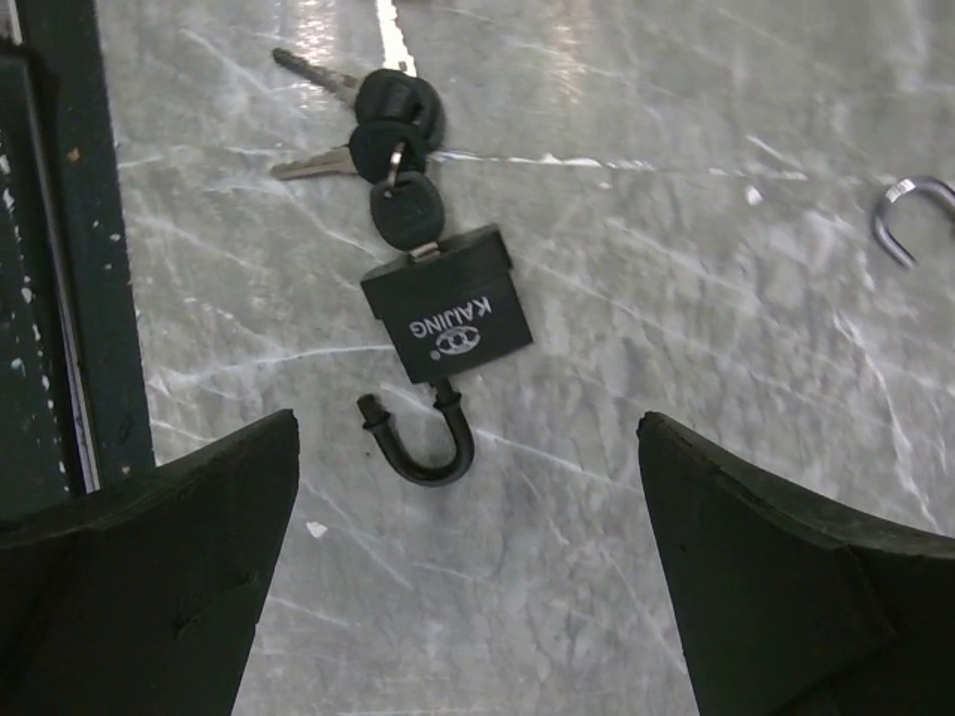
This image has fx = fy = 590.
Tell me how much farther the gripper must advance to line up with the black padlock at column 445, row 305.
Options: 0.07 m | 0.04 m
0.07 m
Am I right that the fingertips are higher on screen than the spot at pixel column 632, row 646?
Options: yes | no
yes
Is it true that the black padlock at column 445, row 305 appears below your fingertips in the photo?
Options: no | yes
no
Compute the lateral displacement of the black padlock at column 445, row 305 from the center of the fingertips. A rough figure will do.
left 0.01 m
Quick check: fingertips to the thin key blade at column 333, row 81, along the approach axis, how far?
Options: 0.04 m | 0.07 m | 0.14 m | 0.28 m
0.14 m
